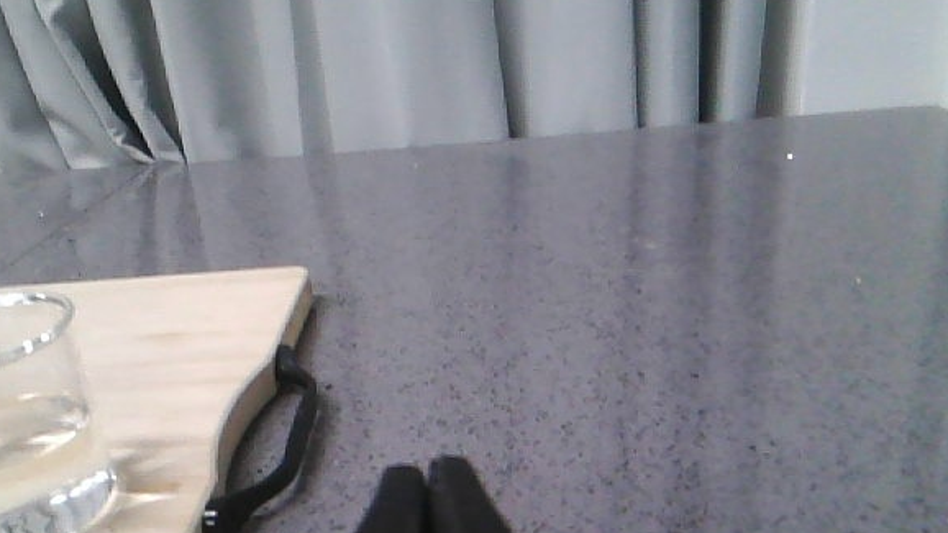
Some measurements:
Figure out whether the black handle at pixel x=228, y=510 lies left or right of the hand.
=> left
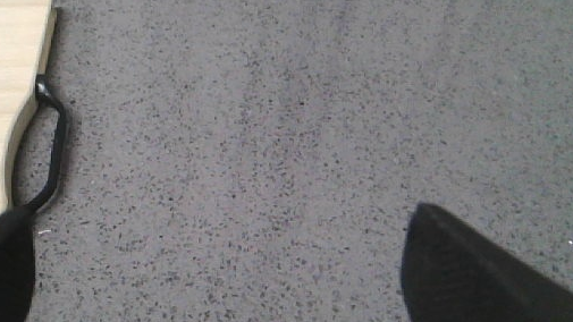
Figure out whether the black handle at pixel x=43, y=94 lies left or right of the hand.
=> left
